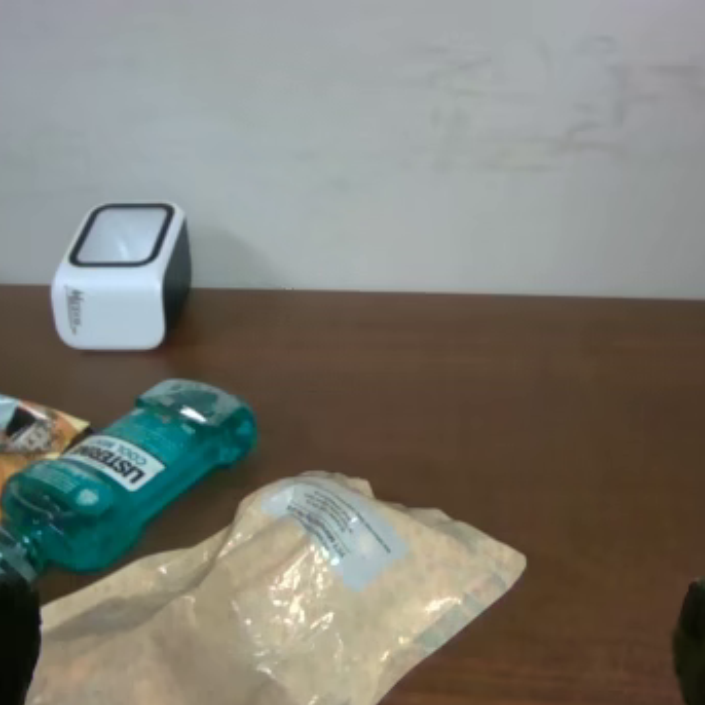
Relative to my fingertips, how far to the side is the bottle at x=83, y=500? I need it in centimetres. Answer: 13.3 centimetres left, roughly.
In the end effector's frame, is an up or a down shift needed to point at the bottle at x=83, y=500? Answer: Shift down.
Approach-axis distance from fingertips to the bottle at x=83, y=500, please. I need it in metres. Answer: 0.194 metres along the approach axis.
